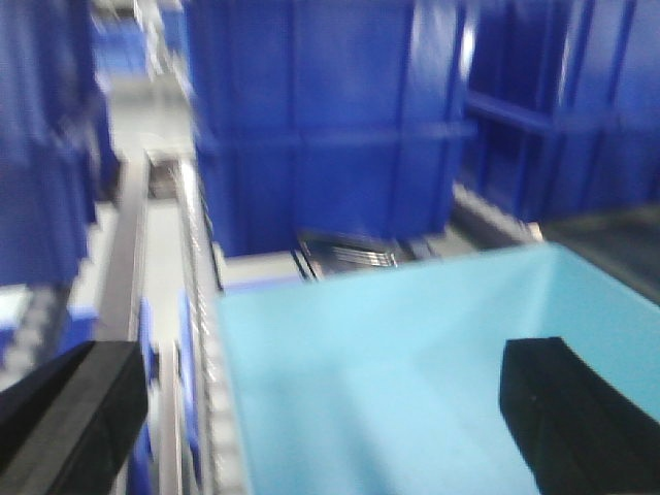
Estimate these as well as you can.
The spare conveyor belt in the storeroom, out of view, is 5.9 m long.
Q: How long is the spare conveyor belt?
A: The spare conveyor belt is 5.9 m long.
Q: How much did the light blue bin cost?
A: Can't tell from the photo.
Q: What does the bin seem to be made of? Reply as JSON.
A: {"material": "plastic"}
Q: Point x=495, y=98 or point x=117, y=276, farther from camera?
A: point x=495, y=98
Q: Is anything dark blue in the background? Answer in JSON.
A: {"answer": "yes"}
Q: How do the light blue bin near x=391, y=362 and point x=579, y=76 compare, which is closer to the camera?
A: the light blue bin near x=391, y=362
